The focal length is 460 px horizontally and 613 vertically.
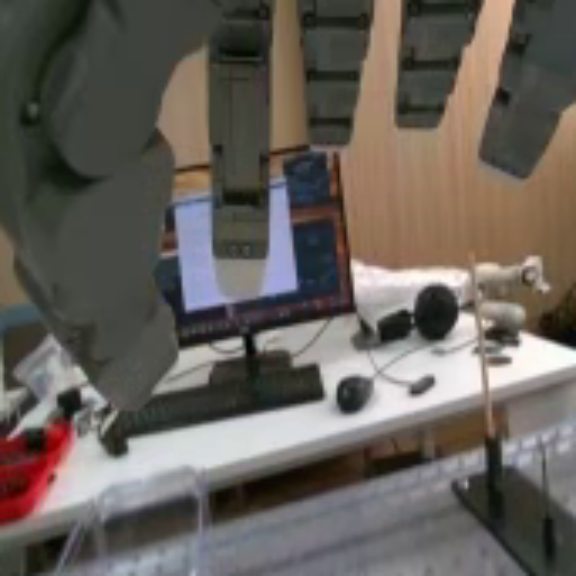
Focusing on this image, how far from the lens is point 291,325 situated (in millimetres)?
1109

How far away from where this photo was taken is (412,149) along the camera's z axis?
2.674m

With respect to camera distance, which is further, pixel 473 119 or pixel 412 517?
pixel 473 119

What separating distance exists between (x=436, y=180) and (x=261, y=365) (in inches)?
77.59

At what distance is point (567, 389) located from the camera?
851mm

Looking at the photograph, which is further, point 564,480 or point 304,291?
point 304,291

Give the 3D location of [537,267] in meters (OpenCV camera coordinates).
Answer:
(1.482, -0.091, 2.674)

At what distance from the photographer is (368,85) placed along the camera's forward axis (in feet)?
8.508

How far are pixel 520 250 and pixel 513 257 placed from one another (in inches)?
2.39

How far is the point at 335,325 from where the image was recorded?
141.2cm

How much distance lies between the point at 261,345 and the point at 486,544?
0.956 meters

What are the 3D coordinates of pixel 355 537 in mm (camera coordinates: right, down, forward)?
(61, 171, 412)

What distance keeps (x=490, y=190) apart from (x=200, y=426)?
2.478 meters

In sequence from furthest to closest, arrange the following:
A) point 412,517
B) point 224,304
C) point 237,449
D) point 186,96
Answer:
point 186,96
point 224,304
point 237,449
point 412,517

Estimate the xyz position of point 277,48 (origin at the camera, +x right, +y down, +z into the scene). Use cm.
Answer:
(-5.6, -103.0, 266.1)

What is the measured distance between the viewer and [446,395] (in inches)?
32.61

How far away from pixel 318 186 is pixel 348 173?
5.030 ft

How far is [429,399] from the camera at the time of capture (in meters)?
0.828

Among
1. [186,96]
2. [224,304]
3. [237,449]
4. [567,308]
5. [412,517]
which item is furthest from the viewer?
[567,308]

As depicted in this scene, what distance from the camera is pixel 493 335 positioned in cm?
104.9

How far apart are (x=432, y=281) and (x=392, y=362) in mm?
336

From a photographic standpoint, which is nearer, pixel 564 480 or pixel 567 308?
pixel 564 480

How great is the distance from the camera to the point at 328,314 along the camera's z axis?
43.67 inches
